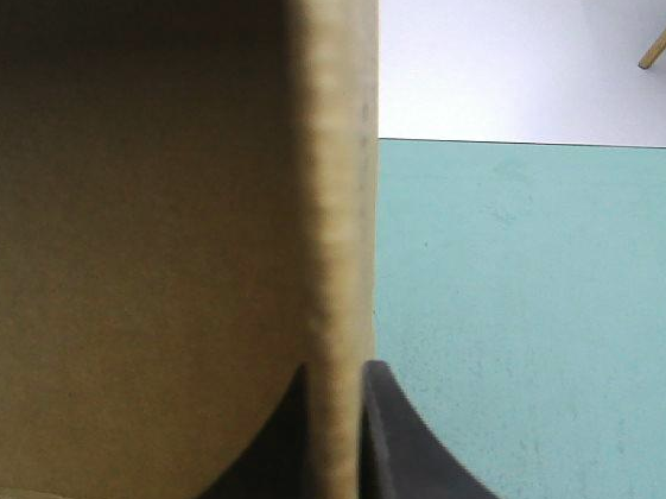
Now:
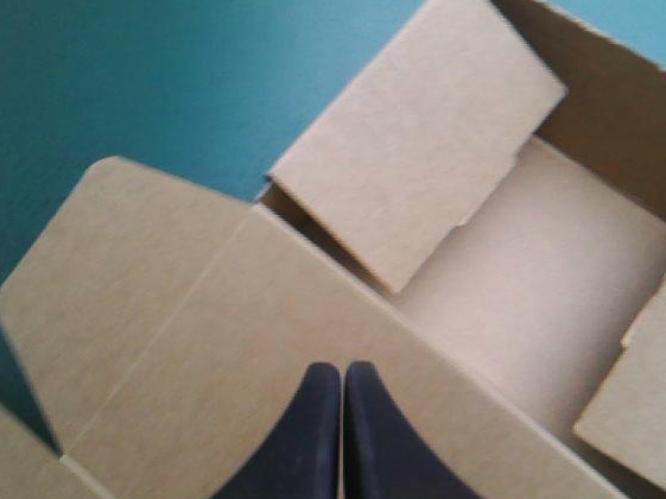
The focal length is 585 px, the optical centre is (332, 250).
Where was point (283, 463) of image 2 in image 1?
on the gripper
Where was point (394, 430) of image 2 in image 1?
on the gripper
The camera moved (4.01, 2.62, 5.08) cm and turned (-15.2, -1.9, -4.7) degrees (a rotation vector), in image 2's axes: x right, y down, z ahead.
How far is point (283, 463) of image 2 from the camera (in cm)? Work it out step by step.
Match in image 1: it moves with the camera, so can't triangulate
Depth by eye ≈ 8.1 cm
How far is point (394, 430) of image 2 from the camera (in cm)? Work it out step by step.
Match in image 1: it moves with the camera, so can't triangulate
Depth by eye ≈ 9.1 cm
